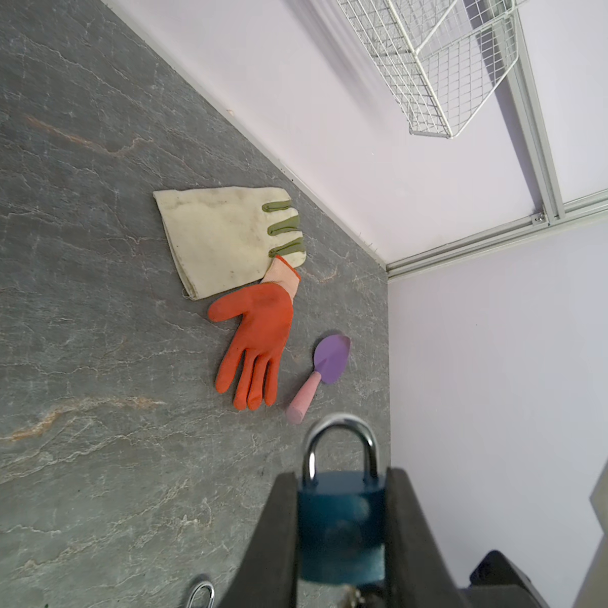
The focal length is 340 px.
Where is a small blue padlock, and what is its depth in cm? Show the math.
Location: (339, 497)
Opposite edges: (298, 499), (384, 499)
Span in the image = 384 - 298 = 86 px
Real span ≈ 2.1 cm
Depth = focal length · real span / span in the image = 340 · 2.1 / 86 = 8.3 cm
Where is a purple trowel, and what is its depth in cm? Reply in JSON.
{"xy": [332, 351], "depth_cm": 60.7}
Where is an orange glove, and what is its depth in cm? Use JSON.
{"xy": [264, 302], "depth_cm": 48.9}
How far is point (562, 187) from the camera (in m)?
0.668
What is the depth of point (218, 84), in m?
0.519
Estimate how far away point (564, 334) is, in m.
0.652
